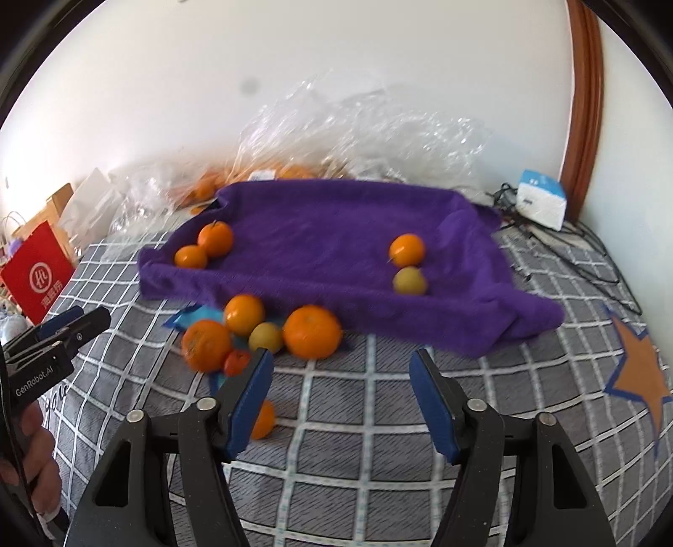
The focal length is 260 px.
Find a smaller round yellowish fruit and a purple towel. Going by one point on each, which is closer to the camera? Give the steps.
Smaller round yellowish fruit: at (410, 280), depth ≈ 19.9 cm
Purple towel: at (309, 242), depth ≈ 28.0 cm
Comparison: 19.9 < 28.0
Answer: smaller round yellowish fruit
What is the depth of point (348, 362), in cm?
18.0
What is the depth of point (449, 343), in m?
0.175
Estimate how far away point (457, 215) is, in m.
0.263
